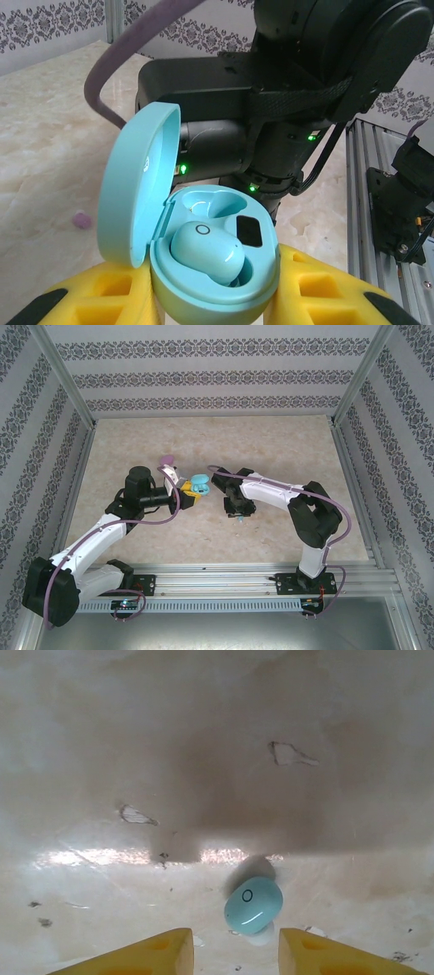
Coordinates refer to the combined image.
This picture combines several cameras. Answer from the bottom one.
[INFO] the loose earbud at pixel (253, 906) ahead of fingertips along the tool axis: 1.9 centimetres
